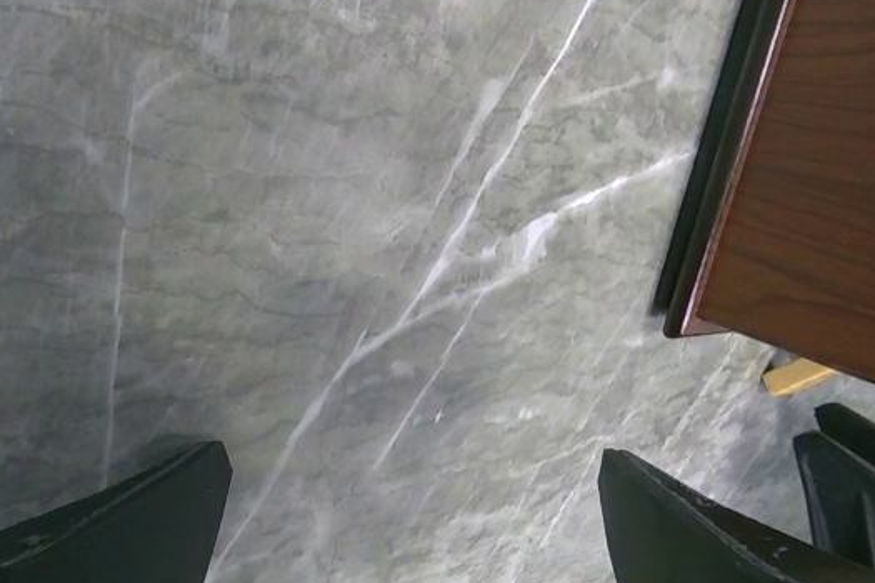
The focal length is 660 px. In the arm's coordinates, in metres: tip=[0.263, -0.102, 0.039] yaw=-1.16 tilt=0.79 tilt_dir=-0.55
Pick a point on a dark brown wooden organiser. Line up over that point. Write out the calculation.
Dark brown wooden organiser: at (824, 244)
Going straight down, the gripper lands at: (340, 408)
Offset right in the picture ≈ 0.132 m
Offset up in the picture ≈ 0.035 m
Picture right, in the arm's axes = (cos(yaw), sin(yaw)) = (cos(-1.16), sin(-1.16)) = (0.399, -0.917)
Picture up, in the arm's axes = (-sin(yaw), cos(yaw)) = (0.917, 0.399)
Move = offset right × picture right + offset up × picture up = 0.132 × (0.399, -0.917) + 0.035 × (0.917, 0.399) = (0.085, -0.107) m
Goal = tip + move = (0.263, -0.102) + (0.085, -0.107) = (0.348, -0.209) m
Length of the move = √(0.085² + (-0.107)²) = 0.137 m
Lined up before the move (within 0.02 m)? 0.137 ≥ 0.02, so no
